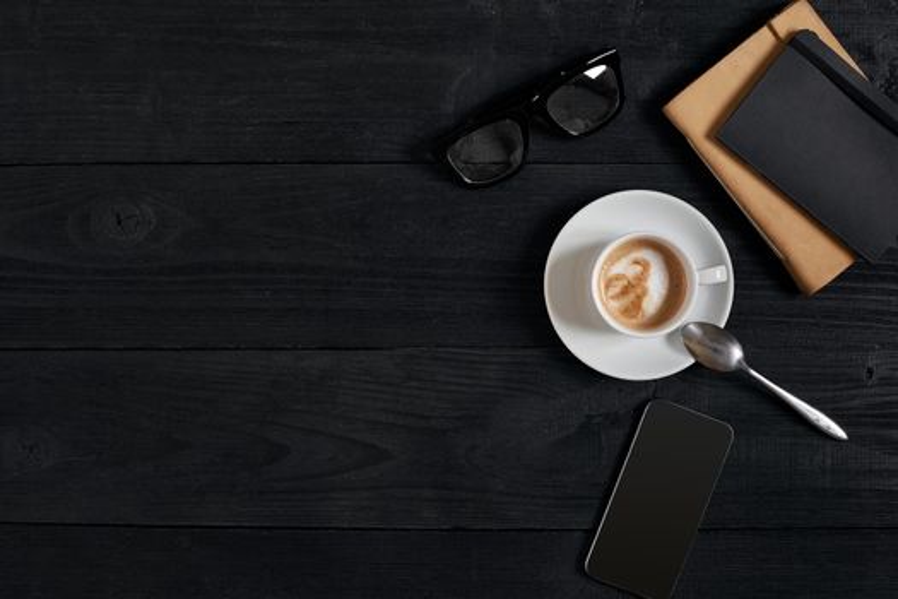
In the actual world, pixel <895, 476> is how far from the metal teaspoon at <734, 358>, in cm? A rough figure will do.
16
Guess how far the sunglasses lens at <488, 151> is from the lens. Give it in cm. A rough figure will do.
97
Give me the depth of the white saucer at <577, 278>. Give it in cm. A rough figure will do.
96
From this vantage point, how far off is the black sunglasses at <544, 101>, in cm? A rough figure will do.
96
Looking at this photo, what's the depth of the metal teaspoon at <734, 358>, in cm? A rough figure will do.
95
Estimate the camera's range to pixel <295, 486>. Give it in cm. A rough figure will do.
98
How far away does the white coffee cup at <688, 293> sit from the point where this was shot, in cm? A rough figure will do.
93
what is distance of pixel <472, 154> to the camera
Give it in cm. A rough figure will do.
97
